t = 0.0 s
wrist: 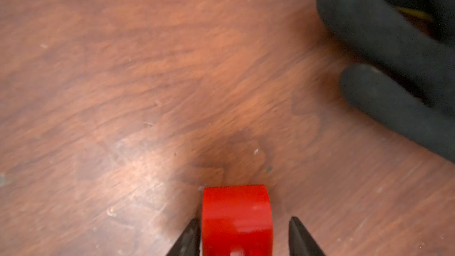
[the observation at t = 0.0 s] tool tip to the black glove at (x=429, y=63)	10.7cm.
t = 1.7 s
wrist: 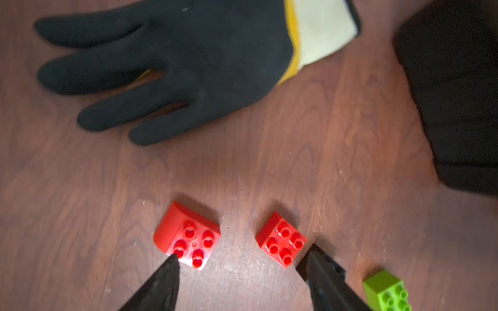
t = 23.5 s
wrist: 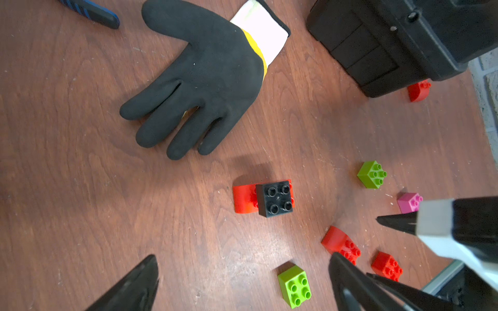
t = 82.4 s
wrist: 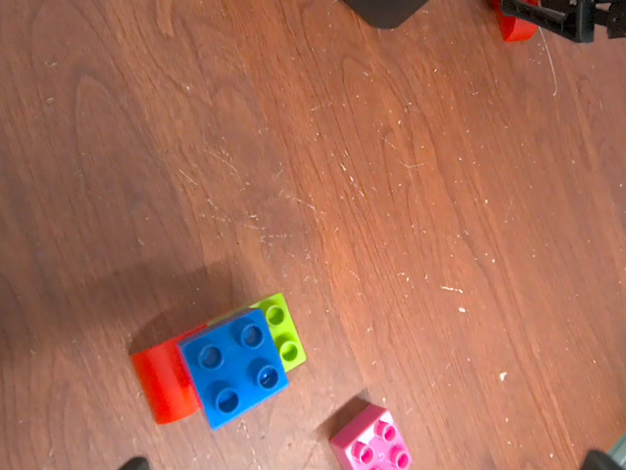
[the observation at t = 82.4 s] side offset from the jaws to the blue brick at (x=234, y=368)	Left 5.1cm.
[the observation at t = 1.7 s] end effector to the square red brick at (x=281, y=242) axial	4.4cm.
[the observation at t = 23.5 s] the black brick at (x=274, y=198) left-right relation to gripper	Right.
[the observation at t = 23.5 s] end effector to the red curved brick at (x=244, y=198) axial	10.7cm.
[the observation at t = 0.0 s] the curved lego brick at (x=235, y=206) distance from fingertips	2.0cm.
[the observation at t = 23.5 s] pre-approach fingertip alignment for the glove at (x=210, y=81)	Left 4.3cm, up 7.2cm.
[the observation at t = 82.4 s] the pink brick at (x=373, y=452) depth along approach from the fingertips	8.7cm.
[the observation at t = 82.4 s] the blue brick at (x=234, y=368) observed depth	16.2cm.
